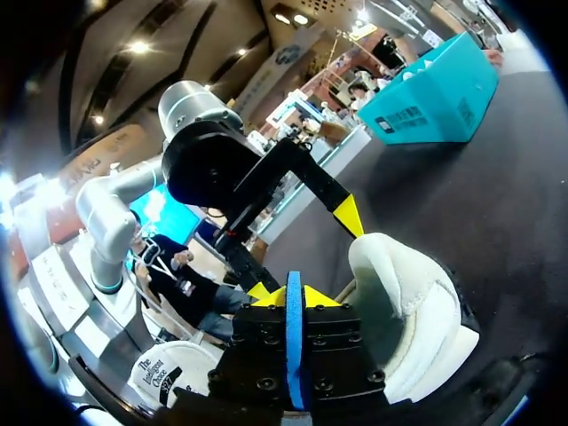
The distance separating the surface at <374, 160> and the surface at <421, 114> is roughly 27.3cm.
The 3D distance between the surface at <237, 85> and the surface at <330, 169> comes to 612.6cm.
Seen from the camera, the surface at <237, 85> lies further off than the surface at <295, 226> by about 428.5cm.
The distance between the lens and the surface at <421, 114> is 25.6cm.
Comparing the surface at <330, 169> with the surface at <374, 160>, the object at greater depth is the surface at <330, 169>.
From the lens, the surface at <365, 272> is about 9.4cm away.
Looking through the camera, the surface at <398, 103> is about 28.6cm away.
